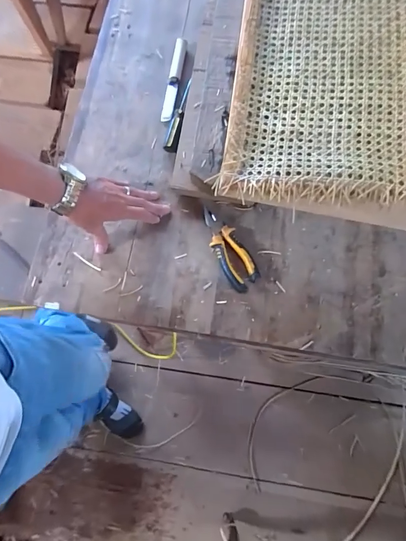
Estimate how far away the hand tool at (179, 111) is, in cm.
66.4
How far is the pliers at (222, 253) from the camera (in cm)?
59.0
